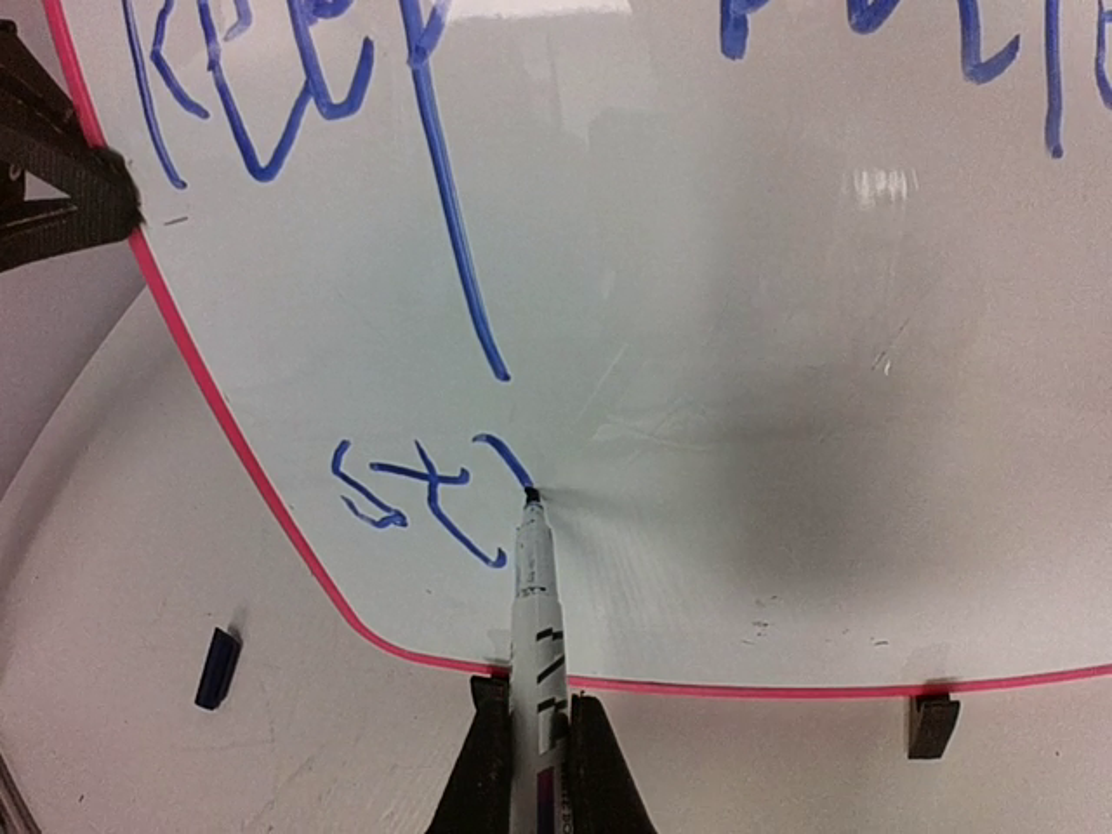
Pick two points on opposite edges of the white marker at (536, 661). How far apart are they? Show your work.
Actual size: about 1.0 cm
Opposite edges: (509, 661), (565, 661)
Size in the image = 565 - 509 = 56 px
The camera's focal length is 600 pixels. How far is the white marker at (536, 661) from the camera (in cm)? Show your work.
Depth = focal length * actual size / size in the image = 600 * 1.0 / 56 = 10.7 cm
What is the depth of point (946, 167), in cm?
7.8
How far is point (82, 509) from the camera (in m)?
0.360
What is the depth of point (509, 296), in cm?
11.6
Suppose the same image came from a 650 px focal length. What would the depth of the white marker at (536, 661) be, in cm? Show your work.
Depth = focal length * actual size / size in the image = 650 * 1.0 / 56 = 11.6 cm
